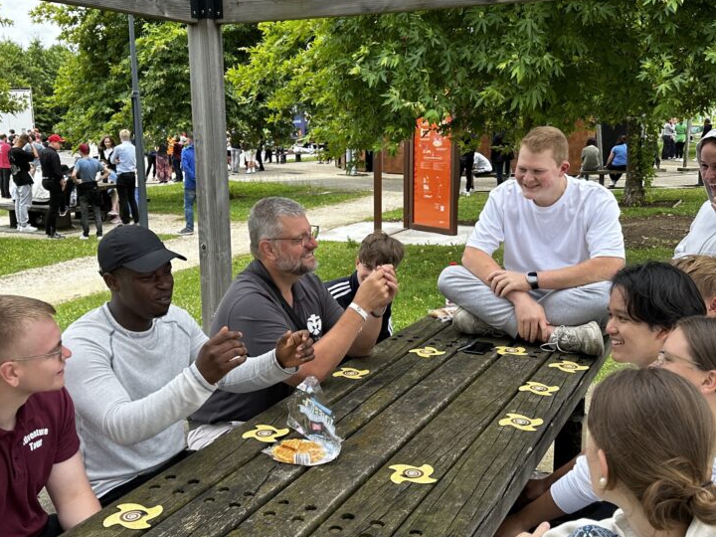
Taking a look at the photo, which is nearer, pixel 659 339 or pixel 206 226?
pixel 659 339

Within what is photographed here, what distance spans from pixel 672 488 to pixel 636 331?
4.41ft

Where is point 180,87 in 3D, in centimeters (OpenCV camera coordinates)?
(-411, -420, 1897)

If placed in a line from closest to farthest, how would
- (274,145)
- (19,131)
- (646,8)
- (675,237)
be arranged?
1. (646,8)
2. (675,237)
3. (274,145)
4. (19,131)

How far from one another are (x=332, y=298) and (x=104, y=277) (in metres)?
1.22

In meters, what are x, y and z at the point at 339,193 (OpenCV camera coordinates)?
(-0.48, -1.92, 21.17)

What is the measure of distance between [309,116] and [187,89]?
260 inches

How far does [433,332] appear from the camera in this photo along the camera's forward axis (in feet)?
14.1

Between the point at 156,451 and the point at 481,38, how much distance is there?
586 cm

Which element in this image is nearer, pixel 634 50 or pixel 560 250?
pixel 560 250

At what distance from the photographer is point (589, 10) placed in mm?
7399

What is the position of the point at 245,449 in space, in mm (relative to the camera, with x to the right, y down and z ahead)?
(-359, 576, 2600)

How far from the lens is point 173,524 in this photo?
2.09m

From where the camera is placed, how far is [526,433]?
2814 millimetres

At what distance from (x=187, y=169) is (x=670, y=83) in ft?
31.7

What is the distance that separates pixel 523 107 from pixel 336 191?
14.3 meters

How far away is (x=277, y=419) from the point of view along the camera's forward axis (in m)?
2.89

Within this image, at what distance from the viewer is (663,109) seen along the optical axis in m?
7.83

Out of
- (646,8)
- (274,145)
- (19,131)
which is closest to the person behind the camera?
(646,8)

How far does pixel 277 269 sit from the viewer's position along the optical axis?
11.5 feet

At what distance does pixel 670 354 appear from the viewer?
2.27m

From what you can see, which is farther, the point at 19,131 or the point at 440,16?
the point at 19,131

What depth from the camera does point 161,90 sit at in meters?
18.9
